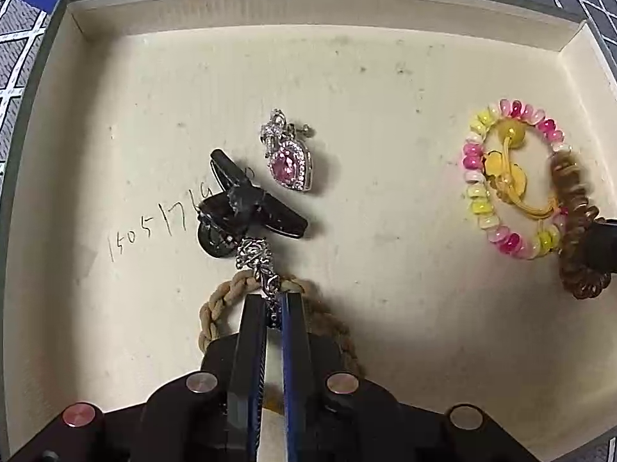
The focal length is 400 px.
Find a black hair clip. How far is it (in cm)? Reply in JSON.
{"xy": [226, 215], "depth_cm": 12.9}
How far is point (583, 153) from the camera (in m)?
0.168
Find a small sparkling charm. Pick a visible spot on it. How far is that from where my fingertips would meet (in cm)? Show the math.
Where the fingertips would meet: pixel (274, 307), depth ≈ 13.1 cm
Small sparkling charm: pixel (287, 155), depth ≈ 14.4 cm
Ahead = object depth − fingertip depth = 14.4 − 13.1 = 1.3 cm
Right of the fingertips ≈ 0.5 cm
Down from the fingertips ≈ -5.3 cm
Distance = √(ahead² + right² + down²) = √(1.3² + 0.5² + (-5.3)²) = 5.5 cm
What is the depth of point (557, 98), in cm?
17.9
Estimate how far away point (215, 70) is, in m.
0.168
